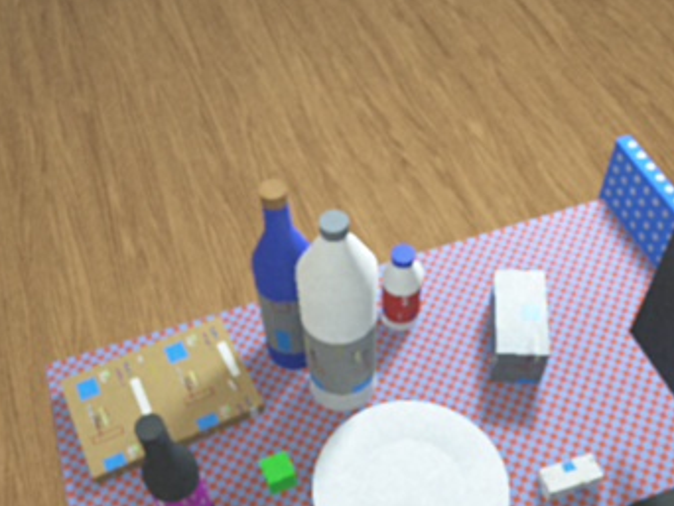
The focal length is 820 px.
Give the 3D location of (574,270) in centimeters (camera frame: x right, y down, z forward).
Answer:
(33.6, 2.7, 117.2)

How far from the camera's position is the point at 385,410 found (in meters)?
1.019

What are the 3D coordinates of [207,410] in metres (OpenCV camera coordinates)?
(-0.165, 0.201, 1.019)

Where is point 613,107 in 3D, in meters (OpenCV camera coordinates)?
(0.835, -0.434, 2.555)

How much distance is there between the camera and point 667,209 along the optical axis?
111.0cm

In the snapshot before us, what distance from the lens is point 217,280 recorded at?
2175mm

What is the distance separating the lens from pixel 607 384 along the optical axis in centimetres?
104.9

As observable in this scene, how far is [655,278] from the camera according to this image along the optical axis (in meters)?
0.883

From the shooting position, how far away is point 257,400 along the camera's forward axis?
1.026 metres

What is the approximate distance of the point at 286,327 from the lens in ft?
3.298

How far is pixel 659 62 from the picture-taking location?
2.684 m

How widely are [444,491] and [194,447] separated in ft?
1.039

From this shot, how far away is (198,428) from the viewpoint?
1003 mm
